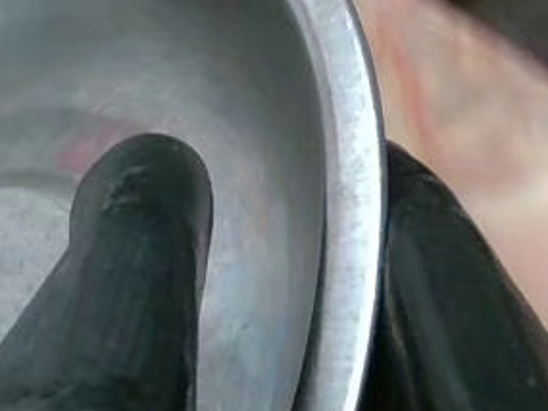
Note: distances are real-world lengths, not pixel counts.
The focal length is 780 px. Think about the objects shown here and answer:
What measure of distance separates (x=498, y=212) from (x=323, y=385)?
0.07 metres

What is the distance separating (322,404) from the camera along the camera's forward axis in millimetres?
64

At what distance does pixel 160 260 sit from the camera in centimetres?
6.9

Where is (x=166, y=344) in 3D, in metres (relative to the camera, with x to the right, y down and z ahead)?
(-0.009, 0.011, 0.061)

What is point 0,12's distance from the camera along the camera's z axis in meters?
0.17

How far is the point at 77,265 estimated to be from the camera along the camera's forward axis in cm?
6.8

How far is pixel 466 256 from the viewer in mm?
75

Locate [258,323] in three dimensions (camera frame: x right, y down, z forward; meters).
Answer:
(-0.003, 0.018, 0.113)

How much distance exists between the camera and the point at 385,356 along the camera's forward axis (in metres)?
0.07

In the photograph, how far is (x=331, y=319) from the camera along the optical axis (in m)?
0.07

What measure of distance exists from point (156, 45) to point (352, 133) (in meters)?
0.08

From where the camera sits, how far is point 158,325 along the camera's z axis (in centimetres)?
6.2

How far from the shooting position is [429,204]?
0.271ft

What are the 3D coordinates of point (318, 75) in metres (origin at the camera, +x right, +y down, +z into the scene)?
(0.005, -0.015, 0.092)

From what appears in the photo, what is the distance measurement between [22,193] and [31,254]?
0.059ft

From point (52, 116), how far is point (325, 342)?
0.389 ft
